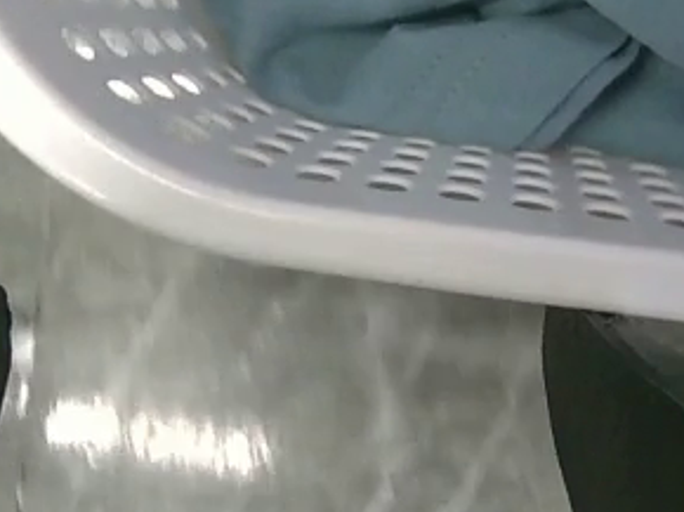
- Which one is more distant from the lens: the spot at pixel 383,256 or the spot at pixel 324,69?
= spot at pixel 324,69
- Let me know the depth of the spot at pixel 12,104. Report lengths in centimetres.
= 13.1
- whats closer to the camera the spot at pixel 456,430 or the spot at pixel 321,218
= spot at pixel 321,218
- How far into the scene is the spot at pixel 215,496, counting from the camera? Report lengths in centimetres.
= 23.3
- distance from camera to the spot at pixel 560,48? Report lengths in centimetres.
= 16.7
